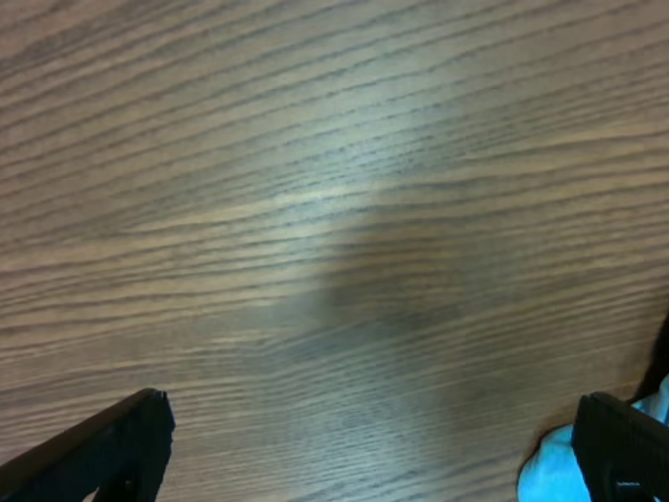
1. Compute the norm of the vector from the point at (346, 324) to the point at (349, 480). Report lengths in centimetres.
Around 9.1cm
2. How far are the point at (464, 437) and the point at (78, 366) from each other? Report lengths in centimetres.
Around 21.7cm
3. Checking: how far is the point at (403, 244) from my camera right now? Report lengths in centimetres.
Around 23.4cm
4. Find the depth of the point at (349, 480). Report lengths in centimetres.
Around 25.5cm
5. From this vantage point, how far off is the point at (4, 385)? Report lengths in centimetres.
Around 26.7cm
